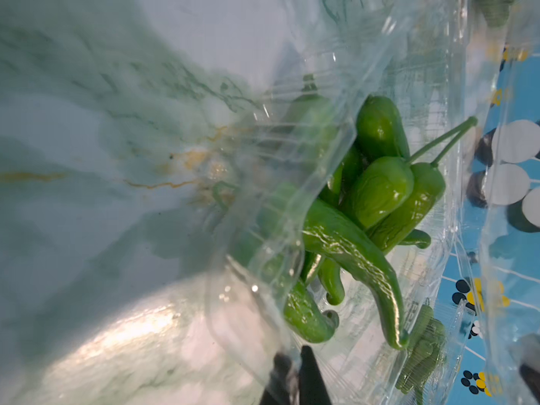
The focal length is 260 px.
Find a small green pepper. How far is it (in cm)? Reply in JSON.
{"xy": [380, 191], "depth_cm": 12.0}
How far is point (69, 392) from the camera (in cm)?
8.0
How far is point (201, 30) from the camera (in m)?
0.084
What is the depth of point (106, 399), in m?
0.088
